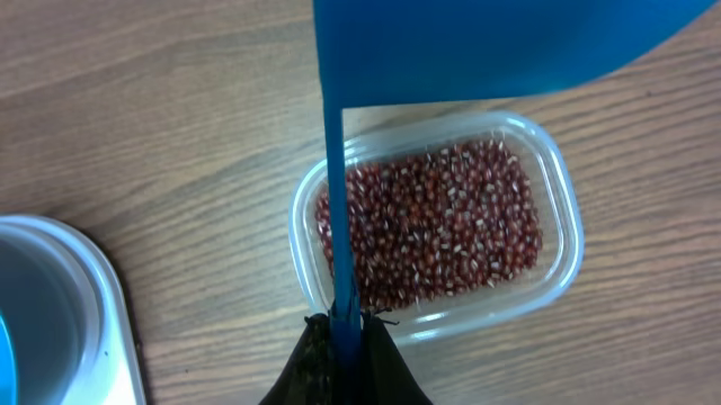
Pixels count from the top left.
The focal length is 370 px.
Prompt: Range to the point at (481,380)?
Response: 27.1 cm.

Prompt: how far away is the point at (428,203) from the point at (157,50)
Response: 24.1 cm.

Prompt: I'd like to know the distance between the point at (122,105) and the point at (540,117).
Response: 32.3 cm.

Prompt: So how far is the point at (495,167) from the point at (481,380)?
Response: 16.2 cm.

